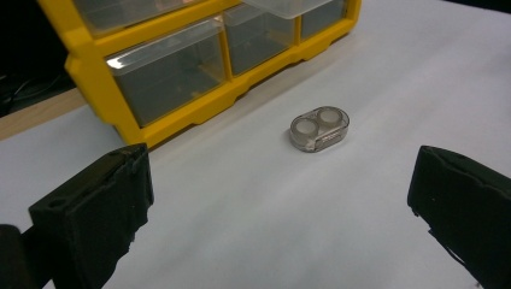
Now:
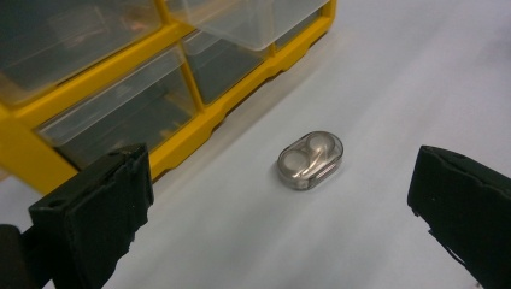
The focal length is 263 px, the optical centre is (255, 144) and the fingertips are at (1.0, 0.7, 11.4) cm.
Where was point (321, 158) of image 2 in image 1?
[328, 127]
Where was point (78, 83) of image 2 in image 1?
[142, 28]
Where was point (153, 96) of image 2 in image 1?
[188, 65]
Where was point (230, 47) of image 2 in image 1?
[261, 34]
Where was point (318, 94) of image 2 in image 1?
[333, 81]
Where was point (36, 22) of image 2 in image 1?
out of view
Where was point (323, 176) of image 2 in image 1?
[329, 141]
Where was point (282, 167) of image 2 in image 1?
[294, 131]
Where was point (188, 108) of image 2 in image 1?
[218, 76]
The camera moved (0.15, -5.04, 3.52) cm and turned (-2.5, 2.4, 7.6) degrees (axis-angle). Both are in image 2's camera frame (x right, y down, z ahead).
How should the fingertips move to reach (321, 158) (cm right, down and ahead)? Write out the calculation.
Same point in image 1: (328, 127)
Lens distortion: small
With the camera's turn undone = (328, 127) rotated by (2.5, -2.4, -7.6) degrees = (313, 107)
Disparity in y = 107 − 158 = -51 px
Pixels from centre = 107 − 144 = -37 px
Depth = (focal length × move down − pixels from centre × move ahead) ÷ disparity = (263 × (-5.04) − (-37) × 3.52) ÷ (-51) = (-1325.52 − (-130.24)) ÷ (-51) = -1195.28 ÷ (-51) = 23.4 cm
Right of the camera = (x − centre x) × depth ÷ focal length = (321 − 255) × 23.4 ÷ 263 = 5.9 cm
Down from the camera = (y − centre y) × depth ÷ focal length = (158 − 144) × 23.4 ÷ 263 = 1.2 cm
Offset = (right, down, depth) − fingertips = (5.9, 1.2, 23.4) − (1.0, 0.7, 11.4) = (4.9, 0.5, 12.0) cm
Between the fingers? no
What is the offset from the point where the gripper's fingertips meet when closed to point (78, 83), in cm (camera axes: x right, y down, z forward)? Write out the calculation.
Same point in image 1: (142, 28)
Lens distortion: small
With the camera's turn undone = (142, 28) rotated by (2.5, -2.4, -7.6) degrees = (111, 29)
Disparity in y = 29 − 83 = -54 px
Pixels from centre = 29 − 144 = -115 px
Depth = (focal length × move down − pixels from centre × move ahead) ÷ disparity = (263 × (-5.04) − (-115) × 3.52) ÷ (-54) = (-1325.52 − (-404.8)) ÷ (-54) = -920.72 ÷ (-54) = 17.1 cm
Right of the camera = (x − centre x) × depth ÷ focal length = (78 − 255) × 17.1 ÷ 263 = -11.5 cm
Down from the camera = (y − centre y) × depth ÷ focal length = (83 − 144) × 17.1 ÷ 263 = -4.0 cm
Offset = (right, down, depth) − fingertips = (-11.5, -4.0, 17.1) − (1.0, 0.7, 11.4) = (-12.5, -4.7, 5.7) cm
Between the fingers? no
